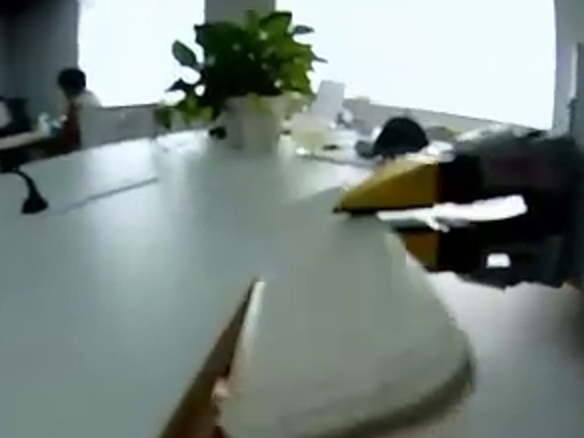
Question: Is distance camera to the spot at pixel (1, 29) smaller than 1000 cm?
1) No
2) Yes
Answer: 2)

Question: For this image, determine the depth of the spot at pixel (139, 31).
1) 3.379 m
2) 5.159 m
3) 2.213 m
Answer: 1)

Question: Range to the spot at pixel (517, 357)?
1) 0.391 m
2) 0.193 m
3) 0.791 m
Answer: 2)

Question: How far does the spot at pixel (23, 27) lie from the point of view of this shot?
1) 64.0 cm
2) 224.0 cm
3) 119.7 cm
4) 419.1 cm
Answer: 4)

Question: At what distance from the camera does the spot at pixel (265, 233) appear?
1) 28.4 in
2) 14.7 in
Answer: 2)

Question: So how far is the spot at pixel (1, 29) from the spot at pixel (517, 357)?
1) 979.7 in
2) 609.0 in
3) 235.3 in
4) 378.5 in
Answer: 3)

